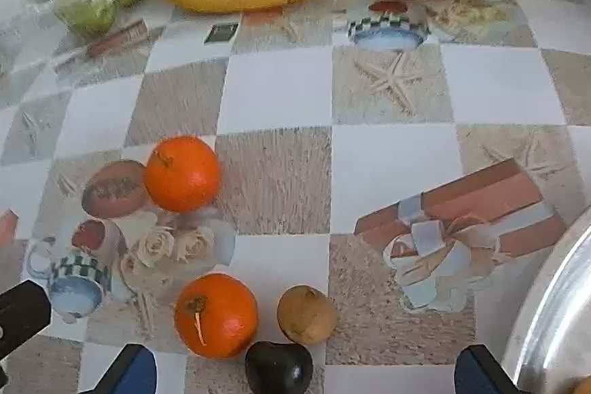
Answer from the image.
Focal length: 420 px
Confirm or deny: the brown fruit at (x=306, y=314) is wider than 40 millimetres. No.
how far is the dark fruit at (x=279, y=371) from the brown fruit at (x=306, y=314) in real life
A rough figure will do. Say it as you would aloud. Twenty-six millimetres.
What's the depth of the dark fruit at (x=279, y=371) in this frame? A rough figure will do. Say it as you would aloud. One hundred sixty-one millimetres.
